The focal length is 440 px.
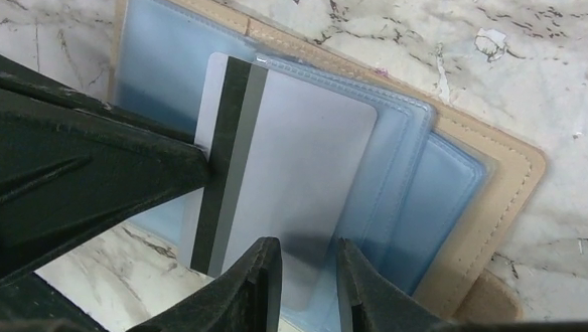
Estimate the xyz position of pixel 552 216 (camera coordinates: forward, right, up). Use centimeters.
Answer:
(11.8, 7.4, -1.4)

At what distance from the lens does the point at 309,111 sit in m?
0.140

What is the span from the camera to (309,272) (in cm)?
15.8

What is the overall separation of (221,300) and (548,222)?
93 mm

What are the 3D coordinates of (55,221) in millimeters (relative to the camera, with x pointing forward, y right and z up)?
(138, -73, -17)

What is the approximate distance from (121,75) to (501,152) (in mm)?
145

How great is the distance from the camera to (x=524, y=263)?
0.411 ft

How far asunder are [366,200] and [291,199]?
0.027m

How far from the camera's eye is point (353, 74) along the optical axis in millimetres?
138

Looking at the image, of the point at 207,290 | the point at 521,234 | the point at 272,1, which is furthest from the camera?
the point at 272,1

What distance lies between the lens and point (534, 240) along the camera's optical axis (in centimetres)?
12.2

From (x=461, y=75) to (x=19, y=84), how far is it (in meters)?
0.126

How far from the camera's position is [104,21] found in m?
0.185

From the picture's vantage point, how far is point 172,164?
14.5cm

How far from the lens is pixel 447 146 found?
0.419 ft

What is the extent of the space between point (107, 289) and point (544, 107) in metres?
0.225

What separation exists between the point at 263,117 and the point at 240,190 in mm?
29

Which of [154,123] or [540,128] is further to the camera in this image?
[154,123]

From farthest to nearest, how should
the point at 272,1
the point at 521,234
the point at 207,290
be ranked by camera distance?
1. the point at 272,1
2. the point at 521,234
3. the point at 207,290

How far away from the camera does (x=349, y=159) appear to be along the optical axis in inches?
5.49

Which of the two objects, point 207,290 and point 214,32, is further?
point 214,32

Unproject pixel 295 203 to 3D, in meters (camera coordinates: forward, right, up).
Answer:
(0.151, 0.001, -0.013)
